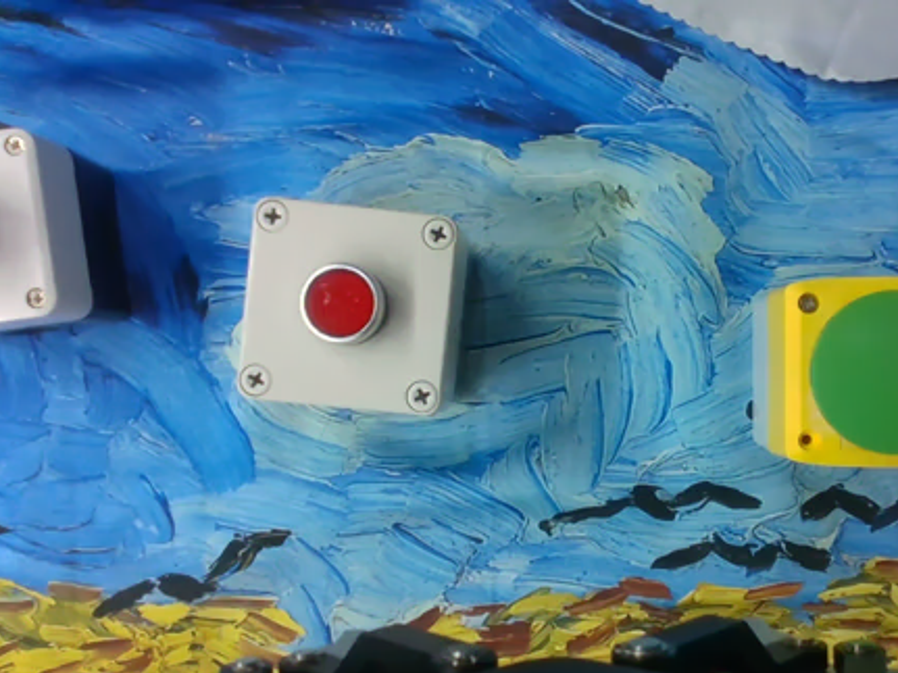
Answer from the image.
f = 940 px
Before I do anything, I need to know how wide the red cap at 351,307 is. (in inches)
1.1 in wide.
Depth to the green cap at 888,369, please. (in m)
Its depth is about 0.342 m.
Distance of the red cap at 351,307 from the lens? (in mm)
329 mm.
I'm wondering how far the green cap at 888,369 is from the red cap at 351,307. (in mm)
194 mm
